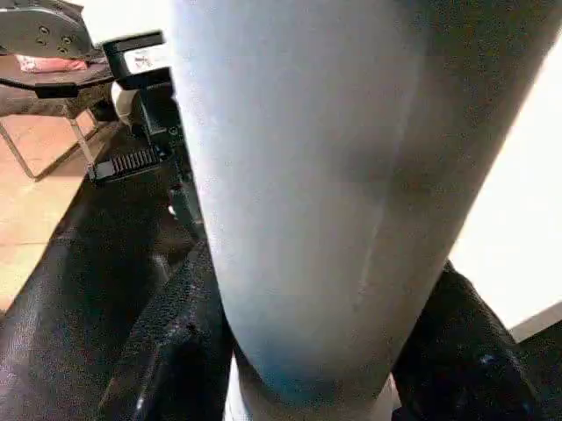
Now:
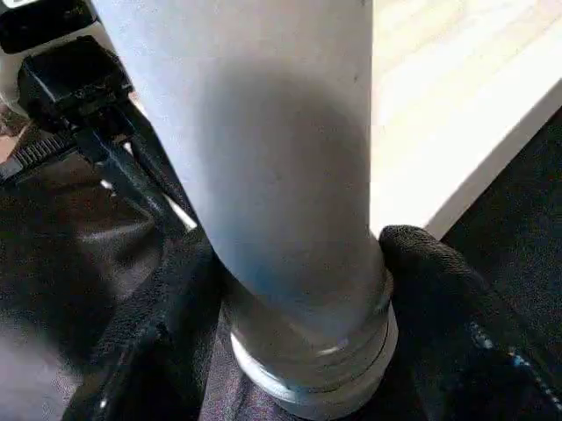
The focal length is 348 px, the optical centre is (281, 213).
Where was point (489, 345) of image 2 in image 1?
on the gripper
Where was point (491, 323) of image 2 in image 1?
on the gripper
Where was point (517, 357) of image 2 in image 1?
on the gripper
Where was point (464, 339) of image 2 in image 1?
on the gripper
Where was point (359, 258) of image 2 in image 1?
on the gripper
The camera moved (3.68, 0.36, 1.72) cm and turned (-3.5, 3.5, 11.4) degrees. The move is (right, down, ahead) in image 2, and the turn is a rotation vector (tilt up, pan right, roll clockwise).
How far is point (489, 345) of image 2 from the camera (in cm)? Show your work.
In image 1: it moves with the camera, so can't triangulate
Estimated depth ~ 6.0 cm
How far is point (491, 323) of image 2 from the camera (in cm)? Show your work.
In image 1: it moves with the camera, so can't triangulate
Estimated depth ~ 6.2 cm
